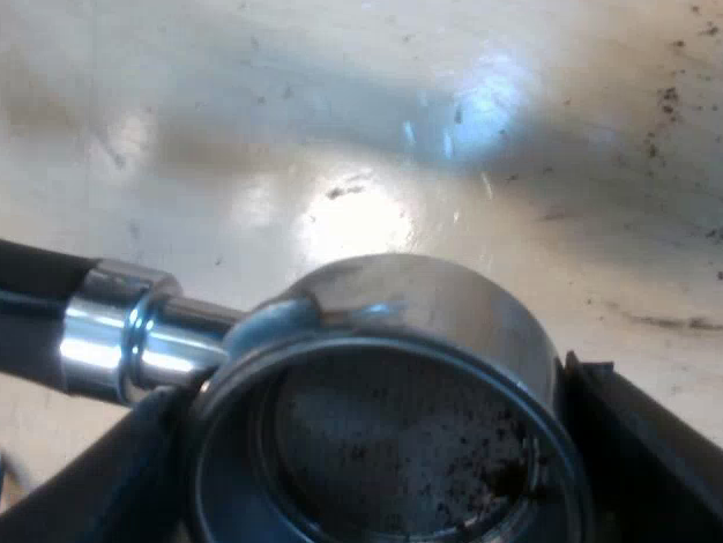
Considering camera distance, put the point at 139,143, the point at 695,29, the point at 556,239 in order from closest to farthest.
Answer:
the point at 695,29 → the point at 556,239 → the point at 139,143

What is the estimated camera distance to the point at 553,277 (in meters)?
0.23

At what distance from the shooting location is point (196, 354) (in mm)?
122

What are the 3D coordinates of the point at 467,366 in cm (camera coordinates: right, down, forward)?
(1.4, 1.3, 9.3)

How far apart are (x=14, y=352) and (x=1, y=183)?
182mm

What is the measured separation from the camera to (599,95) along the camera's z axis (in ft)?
0.70

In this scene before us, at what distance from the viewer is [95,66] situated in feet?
0.84

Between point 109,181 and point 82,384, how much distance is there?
0.525 feet

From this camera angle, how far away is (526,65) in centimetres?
21.7

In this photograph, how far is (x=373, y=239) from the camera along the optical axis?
24.5cm

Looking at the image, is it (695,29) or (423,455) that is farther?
(695,29)

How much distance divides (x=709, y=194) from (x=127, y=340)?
0.17 metres

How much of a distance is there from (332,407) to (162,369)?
3.0cm

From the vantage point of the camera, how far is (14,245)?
0.13 metres

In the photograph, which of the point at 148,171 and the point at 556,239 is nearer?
the point at 556,239

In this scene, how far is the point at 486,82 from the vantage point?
0.727 feet

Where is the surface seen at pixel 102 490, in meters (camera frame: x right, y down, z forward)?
(-0.029, 0.025, 0.080)

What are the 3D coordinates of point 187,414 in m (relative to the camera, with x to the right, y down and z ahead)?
(-0.024, 0.020, 0.099)

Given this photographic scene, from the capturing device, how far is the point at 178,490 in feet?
0.33

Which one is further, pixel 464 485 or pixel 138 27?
pixel 138 27

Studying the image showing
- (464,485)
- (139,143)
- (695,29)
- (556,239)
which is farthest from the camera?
(139,143)

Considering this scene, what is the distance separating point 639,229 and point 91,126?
0.20 metres

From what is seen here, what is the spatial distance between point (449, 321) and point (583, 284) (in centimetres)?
14.5
